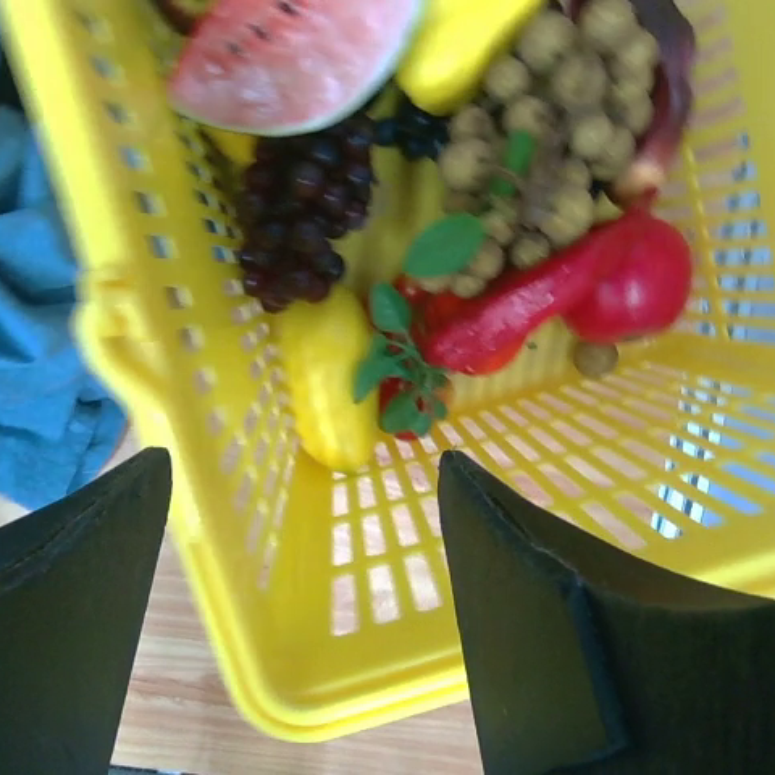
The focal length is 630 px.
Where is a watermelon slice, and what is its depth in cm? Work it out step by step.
Pixel: (286, 58)
Endpoints: (175, 67), (393, 67)
Size in the image = 393 − 175 = 218 px
True size ≈ 9.9 cm
Distance from the camera = focal length × true size / size in the image = 630 × 9.9 / 218 = 28.6 cm
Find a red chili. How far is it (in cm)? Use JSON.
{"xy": [577, 291], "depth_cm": 33.3}
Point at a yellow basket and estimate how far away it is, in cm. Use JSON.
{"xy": [134, 307], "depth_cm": 18.0}
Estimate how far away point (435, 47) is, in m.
0.312
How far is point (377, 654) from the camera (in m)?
0.213
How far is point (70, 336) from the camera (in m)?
0.298
